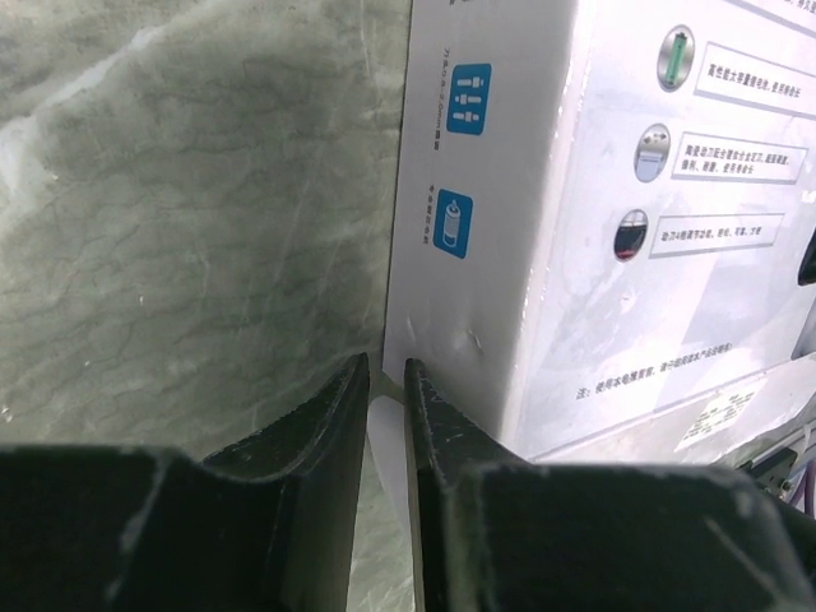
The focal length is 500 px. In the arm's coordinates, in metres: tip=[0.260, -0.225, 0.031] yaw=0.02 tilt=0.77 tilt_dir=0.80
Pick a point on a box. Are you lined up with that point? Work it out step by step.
Box: at (602, 290)
Going straight down, the gripper lands at: (353, 343)
Error right in the image ≈ 0.038 m
Error up in the image ≈ 0.029 m
Image right, in the arm's axes = (cos(yaw), sin(yaw)) = (cos(0.02), sin(0.02)) = (1.000, 0.020)
Image up, in the arm's axes = (-sin(yaw), cos(yaw)) = (-0.020, 1.000)
Move = error right × image right + error up × image up = 0.038 × (1.000, 0.020) + 0.029 × (-0.020, 1.000) = (0.037, 0.030) m
Goal = tip + move = (0.260, -0.225) + (0.037, 0.030) = (0.297, -0.195) m
Length of the move = √(0.037² + 0.030²) = 0.048 m
Lined up (within 0.02 m)? 0.048 ≥ 0.02, so no
